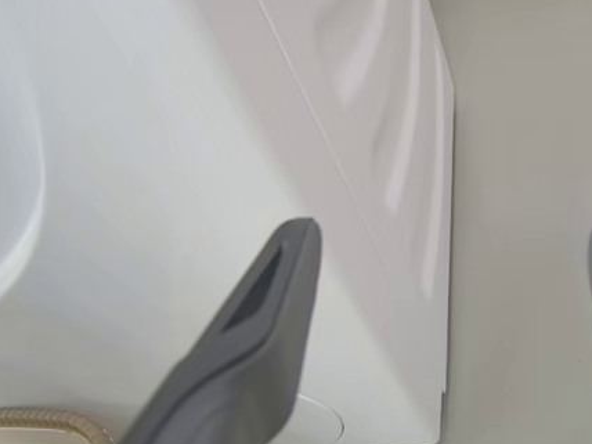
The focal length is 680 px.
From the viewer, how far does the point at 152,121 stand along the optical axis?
283mm

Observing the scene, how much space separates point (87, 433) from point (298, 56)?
269 mm

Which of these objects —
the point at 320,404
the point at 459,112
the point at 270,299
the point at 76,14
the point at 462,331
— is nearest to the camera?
the point at 270,299

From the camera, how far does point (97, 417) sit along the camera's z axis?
0.490 m

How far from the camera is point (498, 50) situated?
779mm

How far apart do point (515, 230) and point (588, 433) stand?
0.629 ft

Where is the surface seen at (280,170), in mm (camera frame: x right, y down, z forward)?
(-6, -22, 296)

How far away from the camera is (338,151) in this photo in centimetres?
35.8

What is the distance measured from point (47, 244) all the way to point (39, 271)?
0.025 meters

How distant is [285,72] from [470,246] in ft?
1.119

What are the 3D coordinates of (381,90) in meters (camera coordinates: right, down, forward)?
(0.056, -0.087, 0.452)

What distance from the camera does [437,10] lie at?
89.7cm

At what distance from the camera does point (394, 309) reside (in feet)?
1.350

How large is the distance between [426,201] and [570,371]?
0.532 feet

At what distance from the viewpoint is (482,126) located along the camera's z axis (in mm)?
698

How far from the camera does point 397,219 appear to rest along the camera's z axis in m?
0.444

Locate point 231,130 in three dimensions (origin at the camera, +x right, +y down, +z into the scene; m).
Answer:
(-0.025, -0.036, 0.280)

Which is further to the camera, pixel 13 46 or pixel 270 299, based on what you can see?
pixel 13 46

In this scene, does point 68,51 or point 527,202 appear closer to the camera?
point 68,51

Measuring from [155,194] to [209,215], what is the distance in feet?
0.081

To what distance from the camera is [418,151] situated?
522 mm

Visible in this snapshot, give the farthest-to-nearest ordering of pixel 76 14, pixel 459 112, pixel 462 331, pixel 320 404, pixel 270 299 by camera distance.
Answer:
1. pixel 459 112
2. pixel 462 331
3. pixel 320 404
4. pixel 76 14
5. pixel 270 299

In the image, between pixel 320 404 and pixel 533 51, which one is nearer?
pixel 320 404
